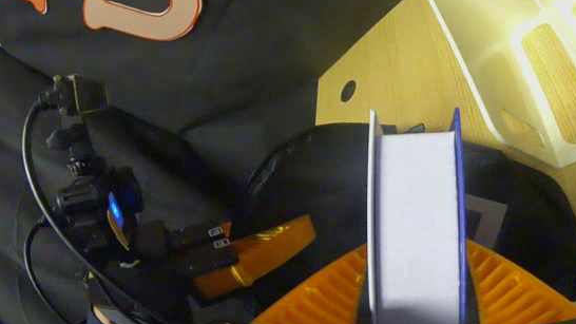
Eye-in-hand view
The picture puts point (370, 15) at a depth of 65.6 centimeters.
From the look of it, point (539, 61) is 29.4 centimeters from the camera.
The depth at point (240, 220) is 26.3 centimeters.
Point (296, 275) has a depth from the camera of 27.8 centimeters.
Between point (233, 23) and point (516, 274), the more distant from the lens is point (233, 23).
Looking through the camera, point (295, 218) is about 27.9 centimeters away.
